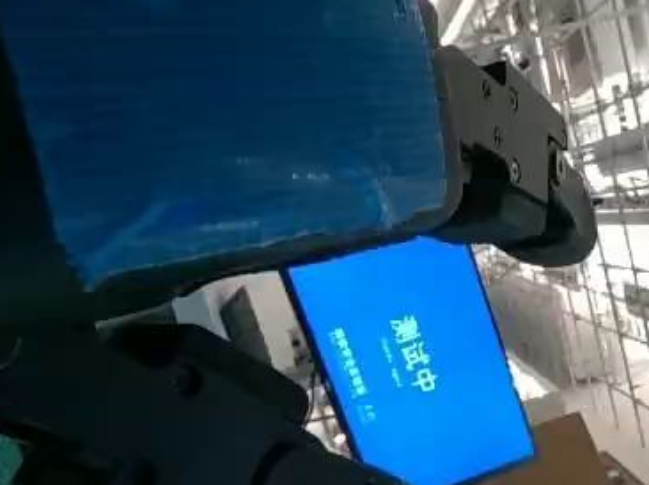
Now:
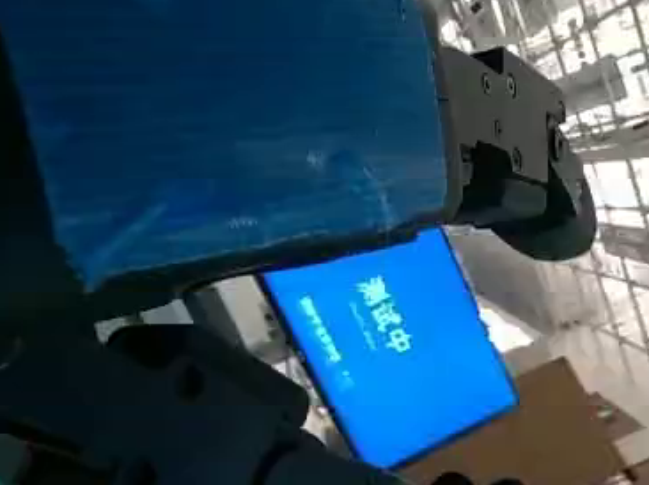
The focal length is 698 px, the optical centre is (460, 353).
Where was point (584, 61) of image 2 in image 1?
[625, 125]
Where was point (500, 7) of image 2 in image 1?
[548, 67]
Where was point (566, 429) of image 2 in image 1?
out of view
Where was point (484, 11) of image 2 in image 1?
[532, 68]
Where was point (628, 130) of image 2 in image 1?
out of view
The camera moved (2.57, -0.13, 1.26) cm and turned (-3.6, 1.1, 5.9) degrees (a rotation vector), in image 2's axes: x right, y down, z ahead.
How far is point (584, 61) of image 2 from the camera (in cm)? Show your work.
In image 1: (625, 125)
Lens distortion: small
Corrected for the turn = (625, 125) rotated by (3.6, -1.1, -5.9) degrees = (588, 61)
Disparity in x = 588 − 584 = 4 px, too small to triangulate
Depth ≈ 453.4 cm
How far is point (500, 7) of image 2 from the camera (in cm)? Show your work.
In image 1: (548, 67)
Lens distortion: small
Corrected for the turn = (548, 67) rotated by (3.6, -1.1, -5.9) degrees = (504, 8)
Disparity in x = 504 − 500 = 4 px, too small to triangulate
Depth ≈ 495.3 cm
